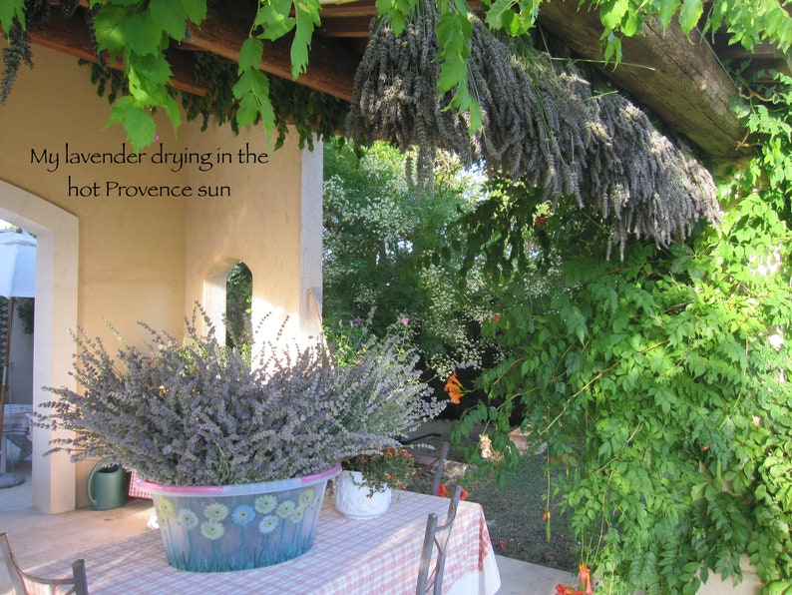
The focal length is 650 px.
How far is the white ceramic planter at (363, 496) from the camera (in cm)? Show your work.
Edges: (334, 494), (392, 494)
Real size ≈ 17.8 cm
Size in the image = 392 - 334 = 58 px
Depth = focal length * real size / size in the image = 650 * 17.8 / 58 = 199.5 cm
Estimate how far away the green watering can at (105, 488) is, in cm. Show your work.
Edges: (104, 460), (104, 510)
Real size ≈ 33.8 cm
Size in the image = 510 - 460 = 50 px
Depth = focal length * real size / size in the image = 650 * 33.8 / 50 = 439.4 cm
